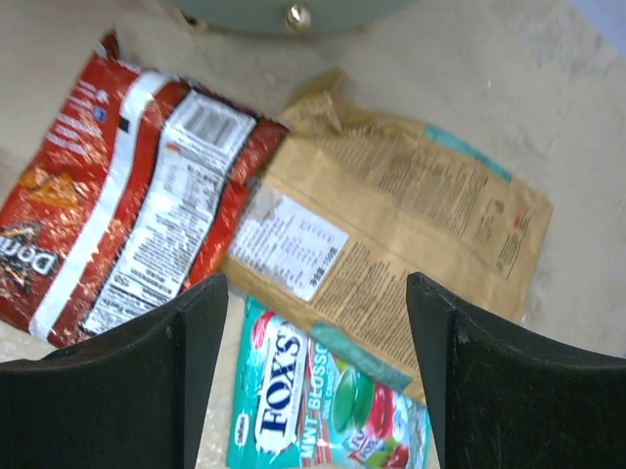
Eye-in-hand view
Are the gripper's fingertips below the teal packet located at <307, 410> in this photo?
no
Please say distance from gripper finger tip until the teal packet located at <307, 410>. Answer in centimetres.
18.7 centimetres
